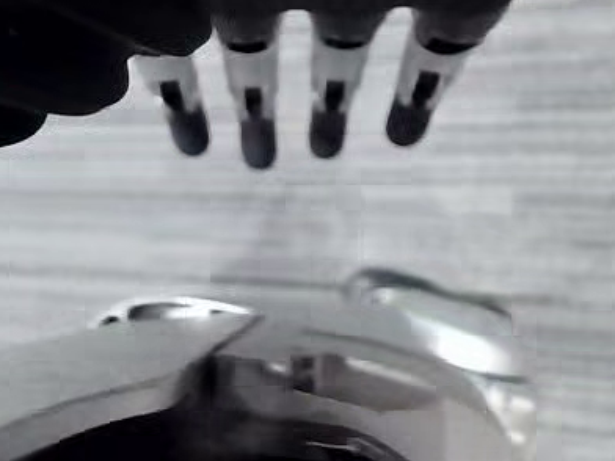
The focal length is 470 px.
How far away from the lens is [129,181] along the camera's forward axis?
1.813ft

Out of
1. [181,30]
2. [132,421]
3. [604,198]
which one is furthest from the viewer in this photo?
[604,198]

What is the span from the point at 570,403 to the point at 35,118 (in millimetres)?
491

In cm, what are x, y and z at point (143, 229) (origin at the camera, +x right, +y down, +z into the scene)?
(-19.1, -0.1, 54.8)

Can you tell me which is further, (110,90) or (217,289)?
(217,289)

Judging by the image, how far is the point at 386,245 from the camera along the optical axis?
482 millimetres

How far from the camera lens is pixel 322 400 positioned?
197 millimetres

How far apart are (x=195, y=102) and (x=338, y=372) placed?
0.134 meters

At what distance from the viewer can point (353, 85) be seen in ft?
0.489

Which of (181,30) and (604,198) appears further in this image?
(604,198)

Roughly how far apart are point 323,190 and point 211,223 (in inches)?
5.25

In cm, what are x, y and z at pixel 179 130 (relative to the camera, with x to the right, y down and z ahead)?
(-5.9, -4.6, 21.6)

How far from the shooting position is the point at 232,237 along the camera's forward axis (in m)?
0.521

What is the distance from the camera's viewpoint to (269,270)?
511mm

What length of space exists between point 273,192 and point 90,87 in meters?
0.434

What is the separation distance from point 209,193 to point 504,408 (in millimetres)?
365

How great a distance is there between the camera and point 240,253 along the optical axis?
519 millimetres

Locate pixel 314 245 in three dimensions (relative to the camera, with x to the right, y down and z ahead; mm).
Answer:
(7, 15, 499)

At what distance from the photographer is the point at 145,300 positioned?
546mm

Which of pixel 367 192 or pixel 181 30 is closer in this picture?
pixel 181 30

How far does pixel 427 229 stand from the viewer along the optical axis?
1.553ft

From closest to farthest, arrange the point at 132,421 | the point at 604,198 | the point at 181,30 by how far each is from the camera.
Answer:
the point at 181,30 → the point at 132,421 → the point at 604,198

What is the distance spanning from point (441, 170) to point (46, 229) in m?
0.474
